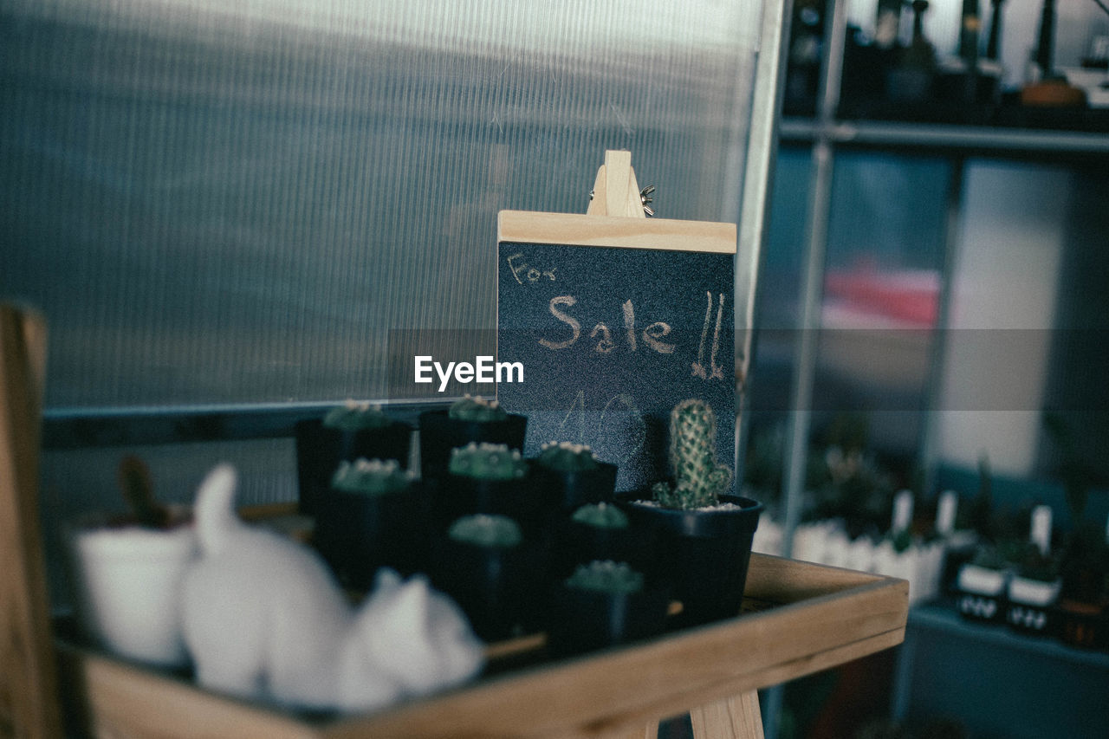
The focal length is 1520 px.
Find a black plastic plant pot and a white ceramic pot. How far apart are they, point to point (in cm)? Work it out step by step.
Black plastic plant pot: at (701, 553), depth ≈ 71.4 cm
White ceramic pot: at (132, 589), depth ≈ 58.3 cm
Gap in the image plane ≈ 23.2 cm
Depth gap = 71.4 - 58.3 = 13.1 cm
Straight-line distance = √(gap in the image plane² + depth gap²) = √(23.2² + 13.1²) = 26.6 cm
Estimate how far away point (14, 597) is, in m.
0.574
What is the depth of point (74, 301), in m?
0.686
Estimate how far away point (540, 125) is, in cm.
86.1
